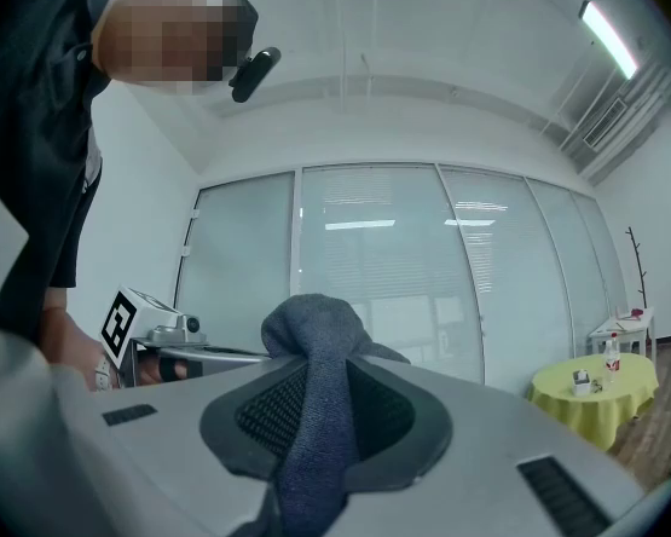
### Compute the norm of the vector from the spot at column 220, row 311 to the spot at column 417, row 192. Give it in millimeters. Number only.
1536

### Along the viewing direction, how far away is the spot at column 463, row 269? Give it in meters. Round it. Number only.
1.00

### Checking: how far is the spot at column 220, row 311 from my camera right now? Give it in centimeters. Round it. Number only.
102

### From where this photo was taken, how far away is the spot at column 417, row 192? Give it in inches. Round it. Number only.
46

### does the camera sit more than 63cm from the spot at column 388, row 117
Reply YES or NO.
YES

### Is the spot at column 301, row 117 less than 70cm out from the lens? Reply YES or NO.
NO

